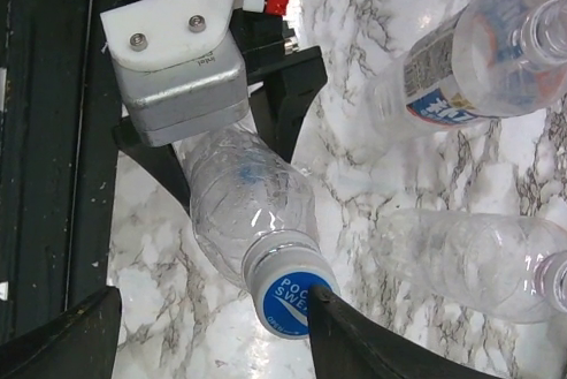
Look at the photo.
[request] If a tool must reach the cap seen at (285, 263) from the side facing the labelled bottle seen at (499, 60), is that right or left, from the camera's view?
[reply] right
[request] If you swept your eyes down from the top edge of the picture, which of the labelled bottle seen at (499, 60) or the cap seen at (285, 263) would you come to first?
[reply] the labelled bottle
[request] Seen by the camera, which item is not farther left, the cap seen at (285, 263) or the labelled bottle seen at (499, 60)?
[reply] the labelled bottle
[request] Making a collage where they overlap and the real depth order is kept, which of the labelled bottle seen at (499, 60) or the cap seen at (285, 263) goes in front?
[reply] the cap
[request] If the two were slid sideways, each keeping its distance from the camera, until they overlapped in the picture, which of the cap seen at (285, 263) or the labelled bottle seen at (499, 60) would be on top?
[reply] the cap
